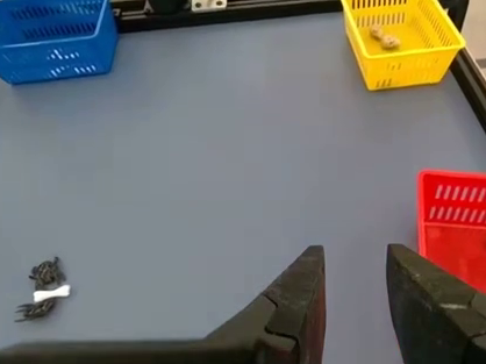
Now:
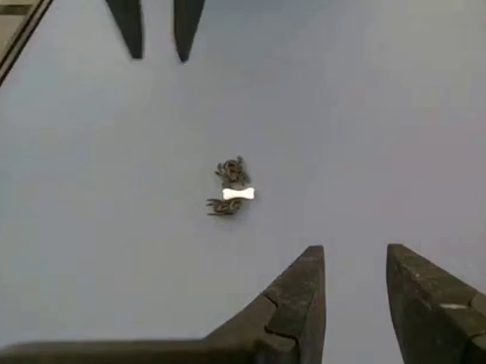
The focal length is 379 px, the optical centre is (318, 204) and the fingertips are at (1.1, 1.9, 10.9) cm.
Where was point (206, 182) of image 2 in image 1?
[18, 288]
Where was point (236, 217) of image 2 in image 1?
[49, 318]
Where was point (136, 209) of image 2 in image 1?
out of view
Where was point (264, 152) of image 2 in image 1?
[82, 249]
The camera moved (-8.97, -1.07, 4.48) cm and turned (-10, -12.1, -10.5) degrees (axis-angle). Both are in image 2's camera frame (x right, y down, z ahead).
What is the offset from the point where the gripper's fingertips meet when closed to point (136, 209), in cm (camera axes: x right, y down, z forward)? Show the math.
Same point in image 1: out of view, so can't triangulate
Depth by eye ≈ 31.4 cm
Right of the camera = (x - centre x) · depth / focal length = (136 - 318) · 31.4 / 379 = -15.1 cm
Down from the camera = (y - centre y) · depth / focal length = (209 - 204) · 31.4 / 379 = 0.4 cm
From the fingertips = (right, down, depth) - fingertips = (-15.1, 0.4, 31.4) - (1.1, 1.9, 10.9) = (-16.2, -1.5, 20.5) cm
If I closed now, would that point be between the fingertips? no
